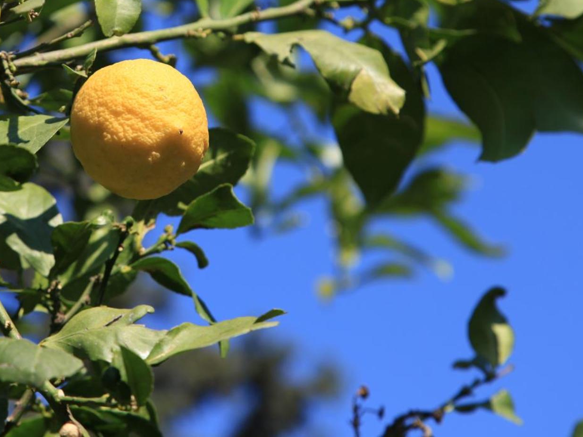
Of the spot at (131,346) and the spot at (509,115), which one is farther from the camera?
Answer:
the spot at (509,115)
Is the yellow lemon at (139,128) less than 13 inches out from the lens?
Answer:
no
Guess how far the spot at (512,132) is from the lens.
Answer:
33.2 inches
Estimate how far from the lens the spot at (46,212) is.
Answer:
29.0 inches
Measure how far the spot at (131,346) and the yellow lemon at (139,128) are from each other.
Answer:
4.0 inches
Let me check the distance from the spot at (509,115) to the spot at (46,212).
Answer:
11.4 inches
